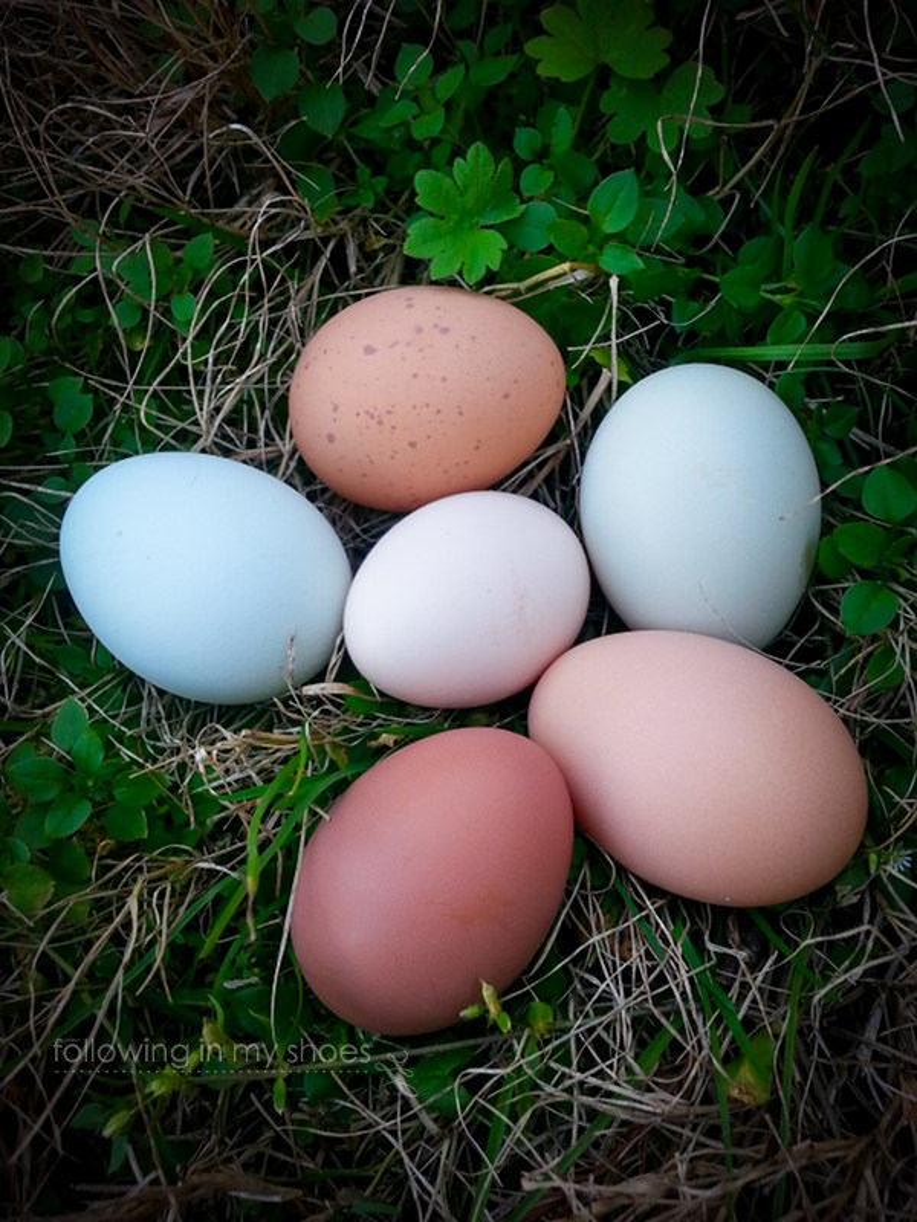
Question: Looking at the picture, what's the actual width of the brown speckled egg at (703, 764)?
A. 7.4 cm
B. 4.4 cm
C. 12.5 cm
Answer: B

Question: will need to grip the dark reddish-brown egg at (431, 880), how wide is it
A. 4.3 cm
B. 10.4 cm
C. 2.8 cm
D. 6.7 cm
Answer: A

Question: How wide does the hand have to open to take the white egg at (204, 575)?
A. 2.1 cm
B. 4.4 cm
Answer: B

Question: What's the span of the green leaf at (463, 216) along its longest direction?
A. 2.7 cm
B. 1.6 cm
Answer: A

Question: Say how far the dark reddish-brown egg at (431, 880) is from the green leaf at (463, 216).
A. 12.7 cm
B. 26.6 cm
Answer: A

